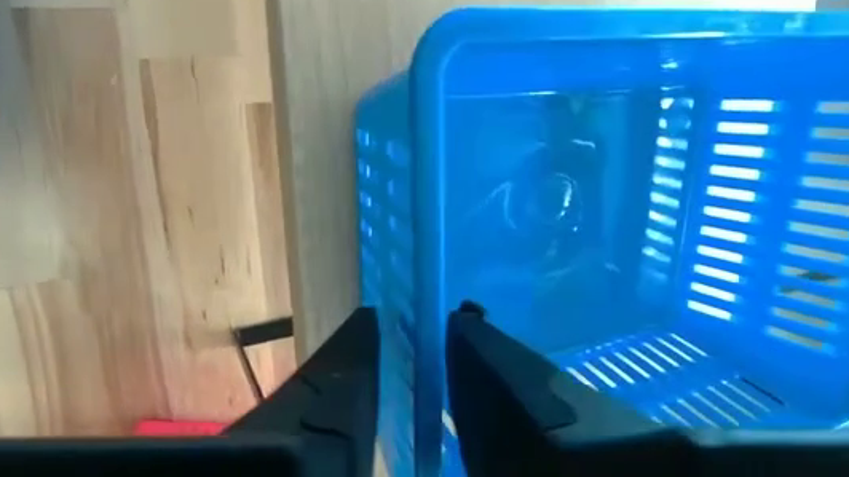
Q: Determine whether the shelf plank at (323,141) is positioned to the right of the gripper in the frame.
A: No.
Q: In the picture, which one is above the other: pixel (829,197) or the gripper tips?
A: Pixel (829,197).
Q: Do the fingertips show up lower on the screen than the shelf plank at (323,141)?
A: Yes.
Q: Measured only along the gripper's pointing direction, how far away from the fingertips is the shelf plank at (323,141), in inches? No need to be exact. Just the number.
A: 1
